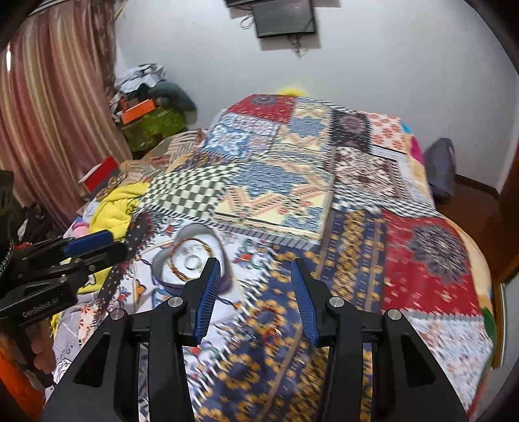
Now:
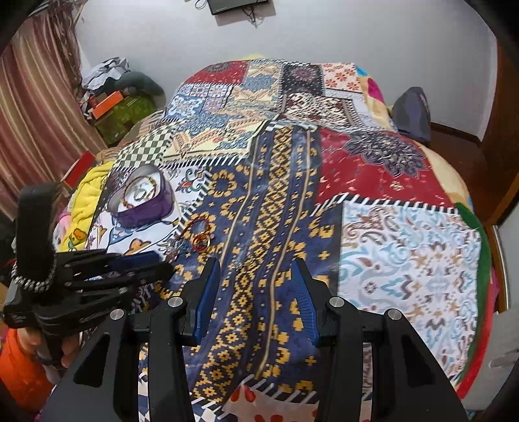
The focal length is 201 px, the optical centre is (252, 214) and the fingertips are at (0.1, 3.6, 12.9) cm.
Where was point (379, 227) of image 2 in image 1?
[432, 344]
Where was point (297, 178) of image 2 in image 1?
[364, 274]
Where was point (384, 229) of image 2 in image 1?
[435, 346]
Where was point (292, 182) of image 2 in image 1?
[358, 277]
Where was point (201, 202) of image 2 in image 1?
[265, 285]
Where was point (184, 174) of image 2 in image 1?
[242, 242]
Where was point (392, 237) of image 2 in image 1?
[439, 353]
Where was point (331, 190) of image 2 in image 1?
[397, 300]
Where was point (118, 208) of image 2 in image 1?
[164, 272]
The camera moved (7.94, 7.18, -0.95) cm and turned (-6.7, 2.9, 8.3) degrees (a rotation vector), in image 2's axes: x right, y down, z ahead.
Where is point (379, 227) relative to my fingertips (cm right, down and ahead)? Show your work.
Match in image 1: (432, 344)
Lens distortion: too large to triangulate
Depth by eye ≈ 12.3 cm
Right of the camera ≈ 9.1 cm
Down from the camera ≈ 0.9 cm
Offset = (right, down, depth) - fingertips = (9.1, 0.9, 12.3) - (0.1, 3.6, 12.9) = (9.0, -2.7, -0.6) cm
Between the fingers? no
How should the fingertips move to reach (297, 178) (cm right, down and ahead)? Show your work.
Match in image 1: (364, 274)
Lens distortion: too large to triangulate
Depth by eye ≈ 23.4 cm
Right of the camera ≈ 5.4 cm
Down from the camera ≈ -4.4 cm
Offset = (right, down, depth) - fingertips = (5.4, -4.4, 23.4) - (0.1, 3.6, 12.9) = (5.3, -8.0, 10.5) cm
Between the fingers? no
